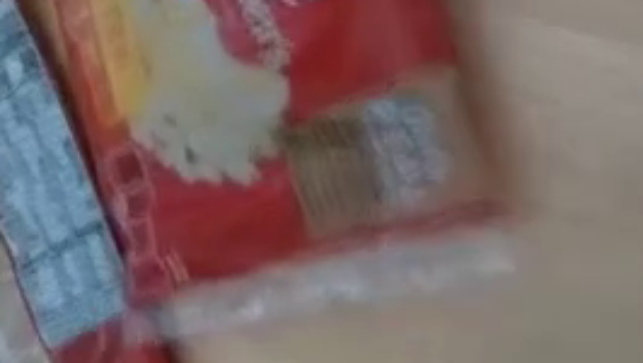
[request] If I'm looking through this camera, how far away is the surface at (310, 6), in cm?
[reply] 17.0
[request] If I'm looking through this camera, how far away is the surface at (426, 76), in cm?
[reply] 15.9
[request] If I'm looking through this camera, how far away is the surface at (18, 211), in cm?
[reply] 22.9
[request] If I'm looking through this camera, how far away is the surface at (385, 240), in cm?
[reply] 17.3
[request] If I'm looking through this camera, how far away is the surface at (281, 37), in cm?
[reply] 17.5
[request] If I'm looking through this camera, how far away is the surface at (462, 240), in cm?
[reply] 16.9
